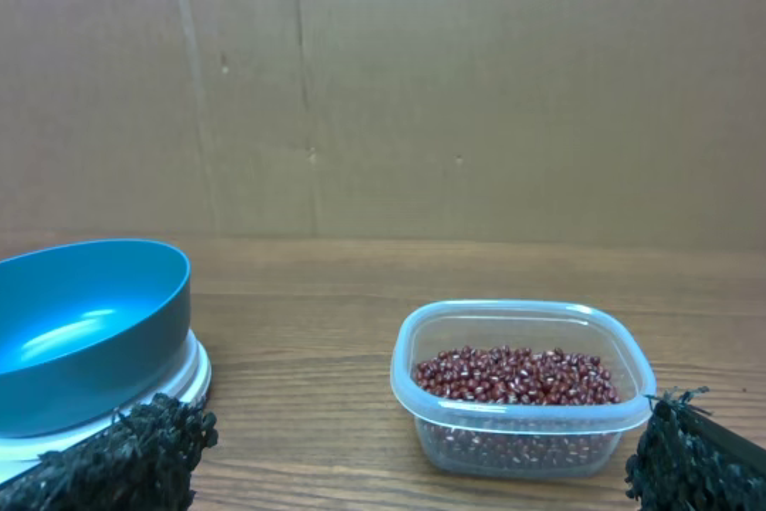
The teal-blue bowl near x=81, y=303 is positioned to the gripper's left.
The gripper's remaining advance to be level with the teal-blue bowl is 9.7 inches.
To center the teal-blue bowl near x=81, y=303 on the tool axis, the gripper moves 11.1 inches left and 4.7 inches down.
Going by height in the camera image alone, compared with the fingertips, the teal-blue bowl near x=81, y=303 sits higher.
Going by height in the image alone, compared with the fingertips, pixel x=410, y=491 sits lower.
